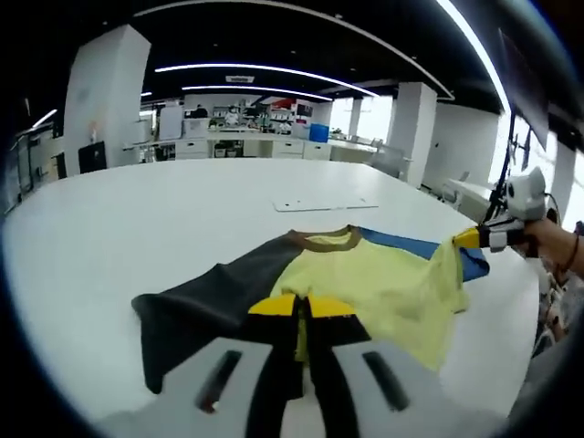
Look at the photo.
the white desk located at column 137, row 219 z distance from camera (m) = 0.31
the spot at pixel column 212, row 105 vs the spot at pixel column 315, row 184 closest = spot at pixel column 315, row 184
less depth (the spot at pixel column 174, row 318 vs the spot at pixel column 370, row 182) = spot at pixel column 174, row 318
